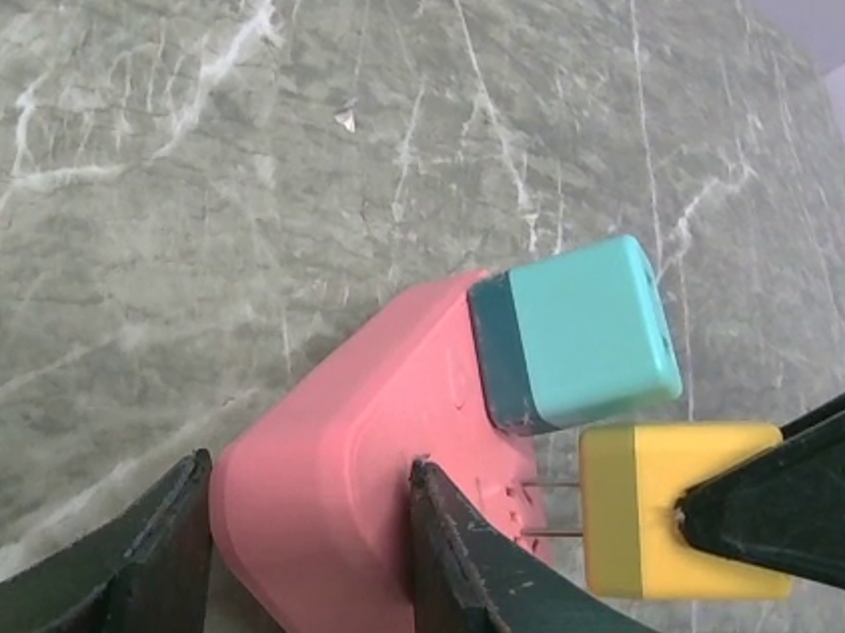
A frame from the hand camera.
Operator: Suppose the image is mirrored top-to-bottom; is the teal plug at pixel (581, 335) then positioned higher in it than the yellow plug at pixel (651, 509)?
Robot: no
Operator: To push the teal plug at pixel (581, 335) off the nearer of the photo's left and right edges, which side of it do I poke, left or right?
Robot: left
